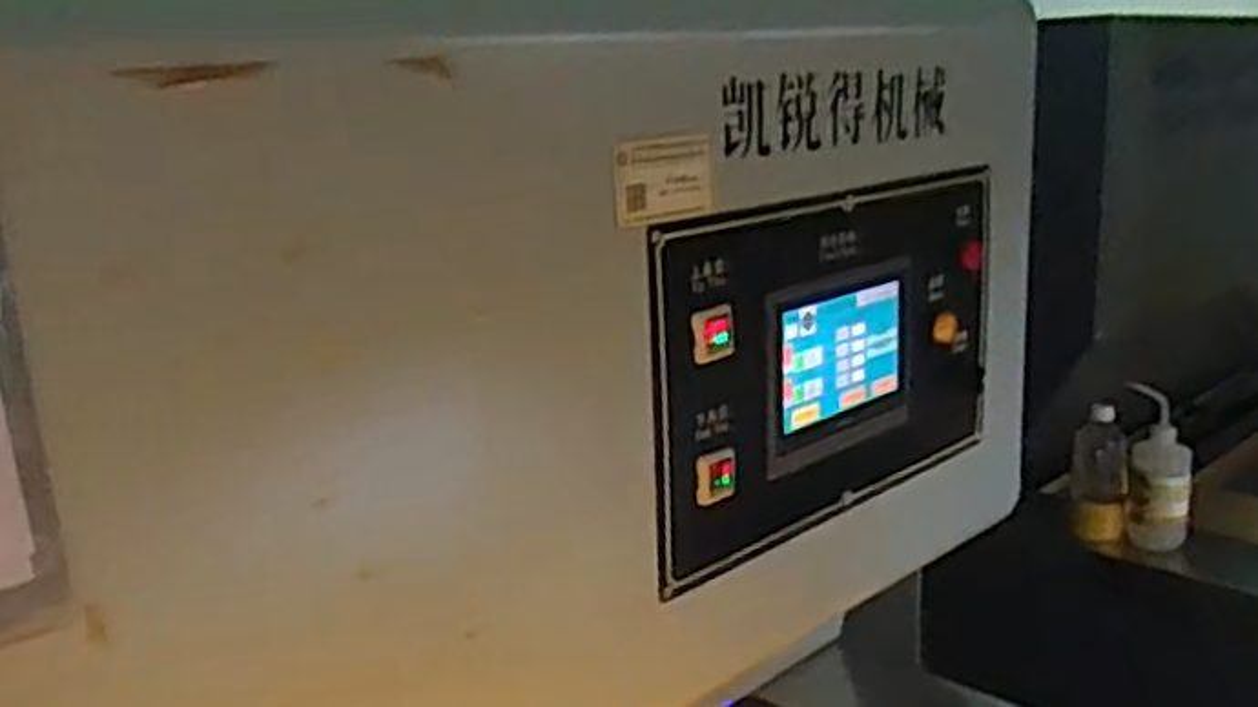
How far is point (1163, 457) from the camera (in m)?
1.521
